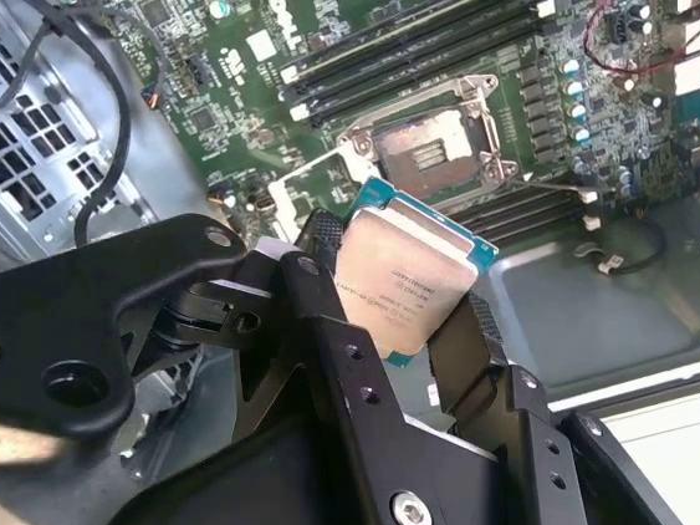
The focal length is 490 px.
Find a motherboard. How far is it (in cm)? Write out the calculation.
Location: (458, 100)
Edge pixels: (168, 120), (673, 120)
Apparent size = 673 - 168 = 505 px
Real size ~ 31.1 cm
Distance from the camera = focal length * real size / apparent size = 490 * 31.1 / 505 = 30.2 cm
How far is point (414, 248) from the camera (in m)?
0.139
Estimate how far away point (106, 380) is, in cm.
6.2
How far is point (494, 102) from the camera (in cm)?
29.4
